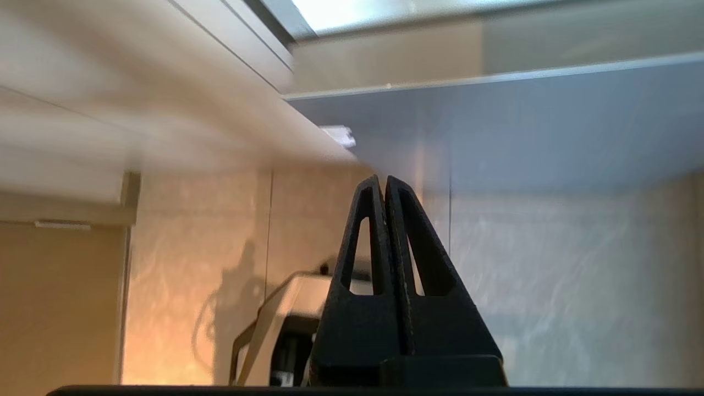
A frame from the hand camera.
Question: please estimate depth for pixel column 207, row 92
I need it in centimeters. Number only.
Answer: 54.9

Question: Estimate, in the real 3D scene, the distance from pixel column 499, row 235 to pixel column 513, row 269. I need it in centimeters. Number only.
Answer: 10.0

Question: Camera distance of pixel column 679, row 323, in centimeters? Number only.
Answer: 84.3

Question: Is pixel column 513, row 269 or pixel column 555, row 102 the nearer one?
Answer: pixel column 555, row 102

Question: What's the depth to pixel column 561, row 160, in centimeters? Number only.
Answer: 61.0

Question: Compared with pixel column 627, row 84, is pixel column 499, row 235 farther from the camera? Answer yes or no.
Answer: Yes

